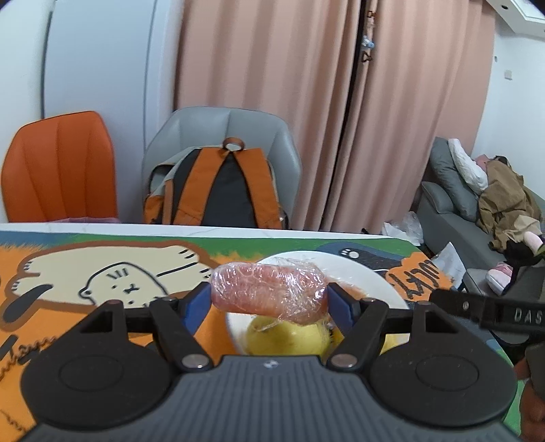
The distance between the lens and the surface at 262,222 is 635 millimeters.
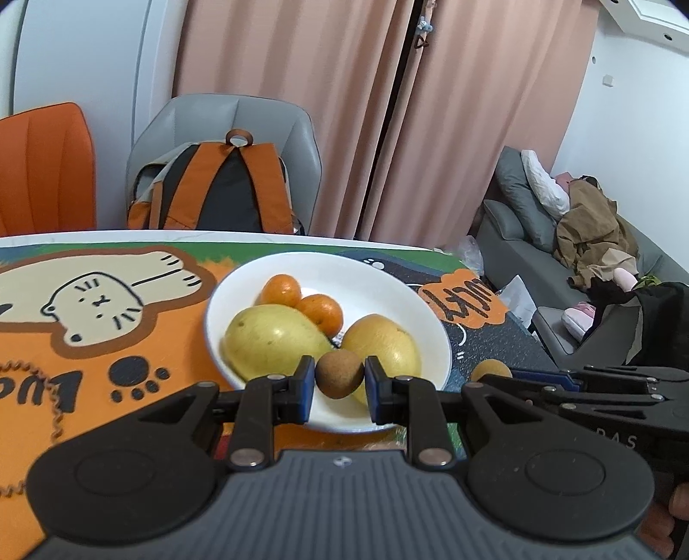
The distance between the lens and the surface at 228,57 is 1036 millimeters.
